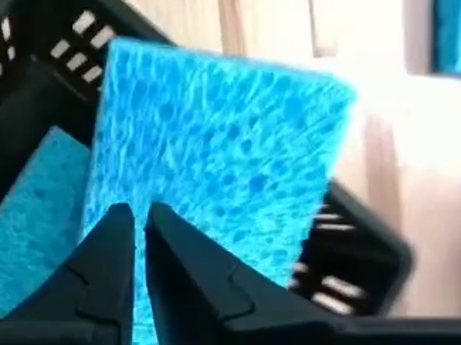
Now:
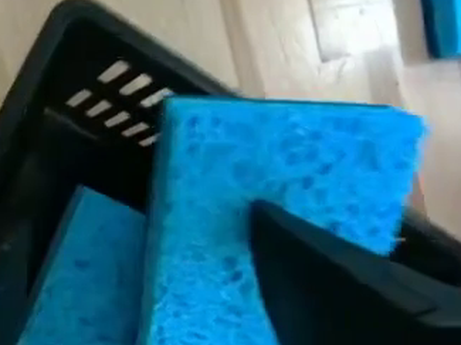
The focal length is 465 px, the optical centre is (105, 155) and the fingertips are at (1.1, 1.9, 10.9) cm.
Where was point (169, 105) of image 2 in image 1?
[110, 44]
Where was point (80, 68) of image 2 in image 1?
[56, 18]
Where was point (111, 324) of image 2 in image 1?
[58, 253]
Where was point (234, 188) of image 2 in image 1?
[161, 127]
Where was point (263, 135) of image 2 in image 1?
[191, 78]
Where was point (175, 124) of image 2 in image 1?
[110, 58]
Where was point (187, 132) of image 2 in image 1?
[120, 67]
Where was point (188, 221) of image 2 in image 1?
[116, 153]
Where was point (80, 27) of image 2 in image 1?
out of view
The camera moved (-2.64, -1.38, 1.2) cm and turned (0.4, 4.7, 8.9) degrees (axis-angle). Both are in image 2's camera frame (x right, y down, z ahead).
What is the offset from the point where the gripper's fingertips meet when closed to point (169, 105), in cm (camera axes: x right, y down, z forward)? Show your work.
Match in image 1: (110, 44)
Lens distortion: small
Without the rotation = (110, 44) rotated by (-0.4, -4.7, -8.9) degrees = (55, 51)
Parallax in x = 55 - 169 = -114 px
Pixels from centre = 55 - 105 = -50 px
Depth = (focal length × move right - pixels from centre × move ahead) / parallax = (465 × (-2.64) - (-50) × 1.2) / (-114) = (-1227.6 - (-60)) / (-114) = -1167.6 / (-114) = 10.2 cm
Right of the camera = (x - centre x) × depth / focal length = (169 - 105) × 10.2 / 465 = 1.4 cm
Down from the camera = (y - centre y) × depth / focal length = (105 - 155) × 10.2 / 465 = -1.1 cm
From the fingertips = (right, down, depth) - fingertips = (1.4, -1.1, 10.2) - (1.1, 1.9, 10.9) = (0.3, -3.0, -0.7) cm
Between the fingers? no
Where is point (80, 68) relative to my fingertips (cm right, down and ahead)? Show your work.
Match in image 1: (56, 18)
Lens distortion: small
Without the rotation = (56, 18) rotated by (-0.4, -4.7, -8.9) degrees = (-3, 32)
Parallax in x = -3 - 80 = -83 px
Pixels from centre = -3 - 105 = -108 px
Depth = (focal length × move right - pixels from centre × move ahead) / parallax = (465 × (-2.64) - (-108) × 1.2) / (-83) = (-1227.6 - (-129.6)) / (-83) = -1098 / (-83) = 13.2 cm
Right of the camera = (x - centre x) × depth / focal length = (80 - 105) × 13.2 / 465 = -0.7 cm
Down from the camera = (y - centre y) × depth / focal length = (68 - 155) × 13.2 / 465 = -2.5 cm
From the fingertips = (right, down, depth) - fingertips = (-0.7, -2.5, 13.2) - (1.1, 1.9, 10.9) = (-1.8, -4.4, 2.3) cm
Between the fingers? no
